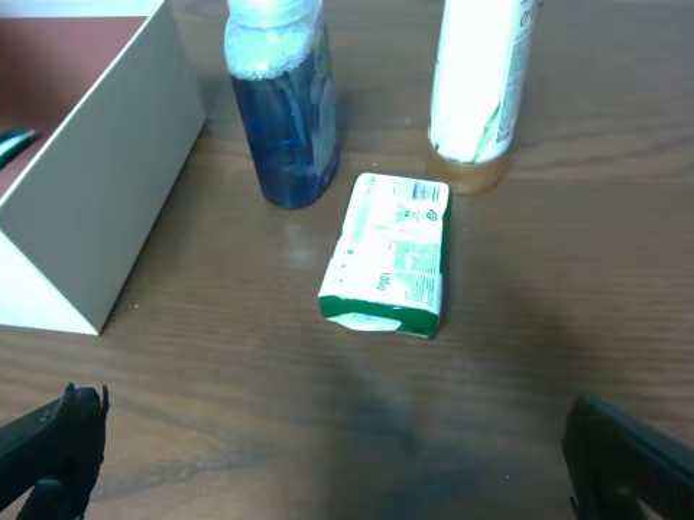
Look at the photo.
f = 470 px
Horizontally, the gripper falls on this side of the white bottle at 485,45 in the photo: left
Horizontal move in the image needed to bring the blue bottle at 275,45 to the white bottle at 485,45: right.
